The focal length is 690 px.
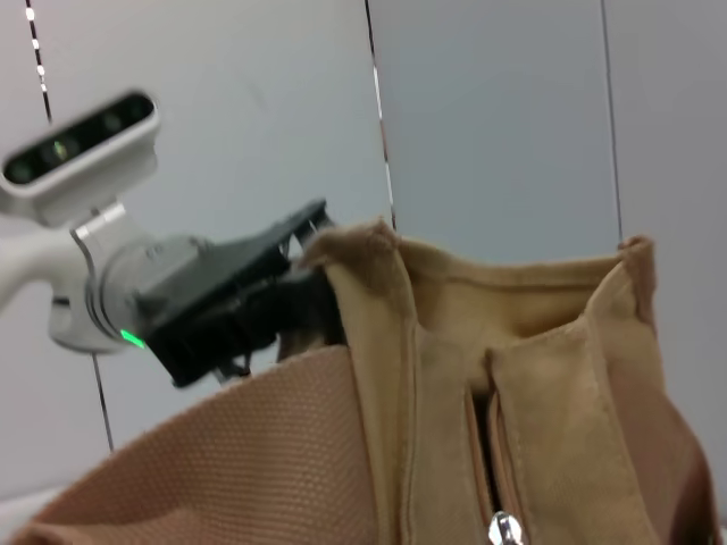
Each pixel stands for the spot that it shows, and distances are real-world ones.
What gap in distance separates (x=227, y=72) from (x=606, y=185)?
46.6 centimetres

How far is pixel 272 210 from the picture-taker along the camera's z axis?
87.5 centimetres

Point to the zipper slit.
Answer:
[483,443]

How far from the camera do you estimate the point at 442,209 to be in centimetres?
86.6

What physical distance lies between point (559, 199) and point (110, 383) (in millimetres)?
535

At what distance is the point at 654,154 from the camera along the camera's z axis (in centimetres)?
58.1

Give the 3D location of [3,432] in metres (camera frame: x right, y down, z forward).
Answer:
(-0.390, 0.168, 0.739)

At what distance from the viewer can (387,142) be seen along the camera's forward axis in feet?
3.09

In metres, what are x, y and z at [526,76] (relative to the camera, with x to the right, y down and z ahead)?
(0.157, -0.200, 0.698)

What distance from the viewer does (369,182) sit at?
3.080 feet

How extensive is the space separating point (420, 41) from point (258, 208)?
28.5cm

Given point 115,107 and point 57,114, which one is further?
point 57,114

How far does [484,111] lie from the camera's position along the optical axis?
2.500 ft

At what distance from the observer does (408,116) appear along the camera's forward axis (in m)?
0.89

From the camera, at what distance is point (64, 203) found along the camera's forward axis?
325 mm

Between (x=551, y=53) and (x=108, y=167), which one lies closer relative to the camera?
(x=108, y=167)

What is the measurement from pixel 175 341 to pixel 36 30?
2.148 ft

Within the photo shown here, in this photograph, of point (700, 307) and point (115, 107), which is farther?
point (700, 307)
